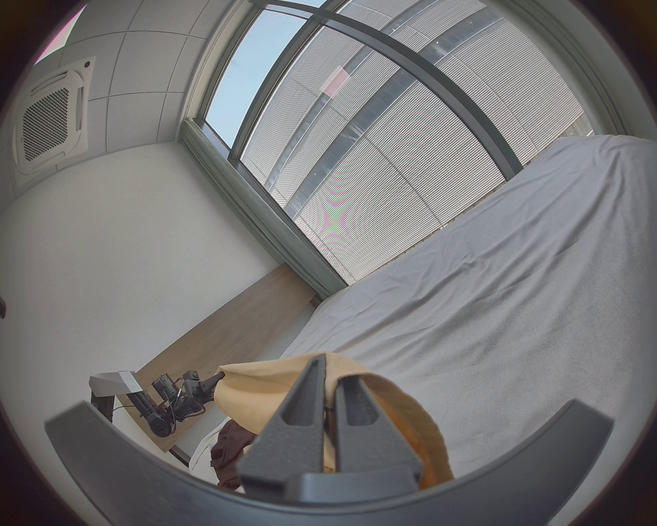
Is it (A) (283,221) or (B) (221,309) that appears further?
(A) (283,221)

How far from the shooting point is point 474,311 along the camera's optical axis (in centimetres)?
30.1

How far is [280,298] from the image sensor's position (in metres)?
1.318

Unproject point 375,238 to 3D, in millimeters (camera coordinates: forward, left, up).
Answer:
(1228, -340, 173)

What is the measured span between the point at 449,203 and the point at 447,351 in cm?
96.4

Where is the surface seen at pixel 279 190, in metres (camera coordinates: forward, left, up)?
(1.448, 0.425, 0.634)

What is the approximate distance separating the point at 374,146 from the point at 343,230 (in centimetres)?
62.9

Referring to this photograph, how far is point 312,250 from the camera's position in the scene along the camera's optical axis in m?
1.429

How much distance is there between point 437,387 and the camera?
0.236 m

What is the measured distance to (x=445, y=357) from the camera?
276mm

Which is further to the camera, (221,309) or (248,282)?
(248,282)

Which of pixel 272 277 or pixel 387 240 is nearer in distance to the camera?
pixel 387 240

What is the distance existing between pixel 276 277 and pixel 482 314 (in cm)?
133.7

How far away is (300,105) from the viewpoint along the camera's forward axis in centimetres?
103.6

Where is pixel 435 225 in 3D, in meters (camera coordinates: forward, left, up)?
(1.002, -0.681, 0.241)

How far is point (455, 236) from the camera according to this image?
653 mm

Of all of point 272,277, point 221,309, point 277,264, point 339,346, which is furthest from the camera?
point 277,264

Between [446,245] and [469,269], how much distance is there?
10.64 inches

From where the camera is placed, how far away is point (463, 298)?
359 millimetres

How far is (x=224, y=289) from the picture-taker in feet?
3.749

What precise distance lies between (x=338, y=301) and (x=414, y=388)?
920mm

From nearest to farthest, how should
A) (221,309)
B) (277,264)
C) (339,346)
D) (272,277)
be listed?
(339,346) → (221,309) → (272,277) → (277,264)

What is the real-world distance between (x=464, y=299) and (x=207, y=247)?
1535 millimetres
